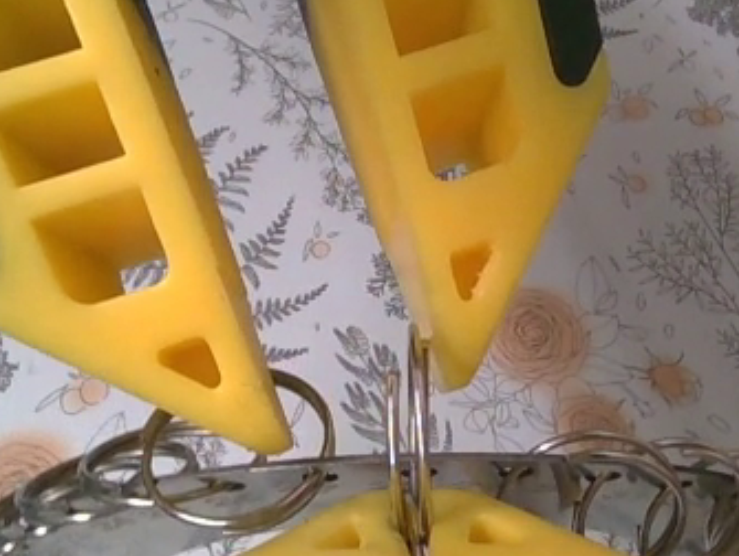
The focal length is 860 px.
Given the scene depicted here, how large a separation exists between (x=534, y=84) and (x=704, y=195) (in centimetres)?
30.9

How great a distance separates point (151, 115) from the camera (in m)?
0.086

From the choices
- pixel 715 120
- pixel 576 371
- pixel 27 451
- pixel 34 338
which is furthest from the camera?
pixel 715 120

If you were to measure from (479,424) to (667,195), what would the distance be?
13.6 centimetres

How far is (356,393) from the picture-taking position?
1.061ft

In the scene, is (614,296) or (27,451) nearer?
(27,451)

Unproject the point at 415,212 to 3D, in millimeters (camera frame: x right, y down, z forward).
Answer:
(5, -7, 91)

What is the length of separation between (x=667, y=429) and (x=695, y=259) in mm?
77

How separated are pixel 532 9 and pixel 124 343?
5.4 centimetres

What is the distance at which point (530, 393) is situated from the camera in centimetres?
32.5

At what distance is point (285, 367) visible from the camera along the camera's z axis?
32.7 centimetres

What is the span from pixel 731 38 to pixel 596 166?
0.114m

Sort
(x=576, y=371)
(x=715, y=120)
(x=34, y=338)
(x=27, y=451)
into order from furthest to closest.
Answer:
(x=715, y=120) → (x=576, y=371) → (x=27, y=451) → (x=34, y=338)

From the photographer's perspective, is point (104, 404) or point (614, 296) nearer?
point (104, 404)

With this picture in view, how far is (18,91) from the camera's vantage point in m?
0.082

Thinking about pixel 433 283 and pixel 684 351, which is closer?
pixel 433 283

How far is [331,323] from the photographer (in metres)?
0.335

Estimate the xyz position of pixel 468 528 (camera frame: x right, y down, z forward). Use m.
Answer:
(0.009, 0.024, 0.083)

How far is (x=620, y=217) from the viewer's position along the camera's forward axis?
36.2 cm

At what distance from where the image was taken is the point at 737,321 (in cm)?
34.2

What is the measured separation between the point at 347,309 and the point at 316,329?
14 mm

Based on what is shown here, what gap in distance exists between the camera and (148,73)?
0.092 m

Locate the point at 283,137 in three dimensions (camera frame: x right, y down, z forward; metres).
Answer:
(-0.037, -0.061, 0.375)
